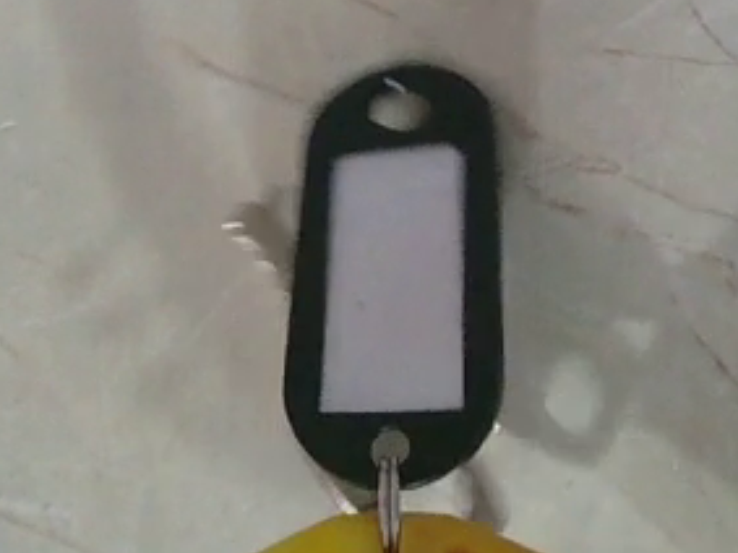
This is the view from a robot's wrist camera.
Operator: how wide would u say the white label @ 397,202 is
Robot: 0.5 in
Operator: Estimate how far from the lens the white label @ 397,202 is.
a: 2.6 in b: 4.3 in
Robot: b
